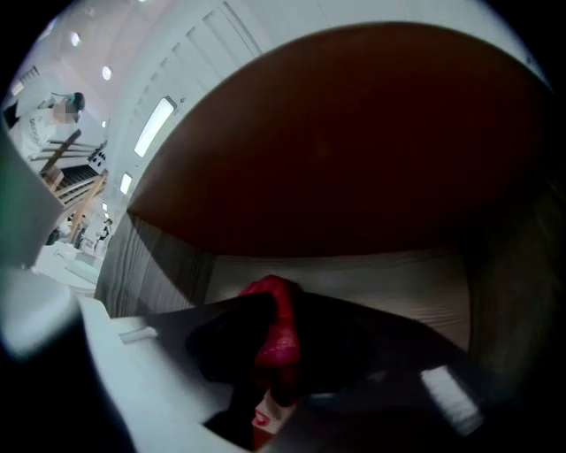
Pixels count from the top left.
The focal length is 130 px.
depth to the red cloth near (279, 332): 8.8 cm
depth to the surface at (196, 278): 15.0 cm
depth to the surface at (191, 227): 10.8 cm
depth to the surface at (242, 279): 14.4 cm
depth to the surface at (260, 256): 14.5 cm
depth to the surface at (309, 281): 11.3 cm
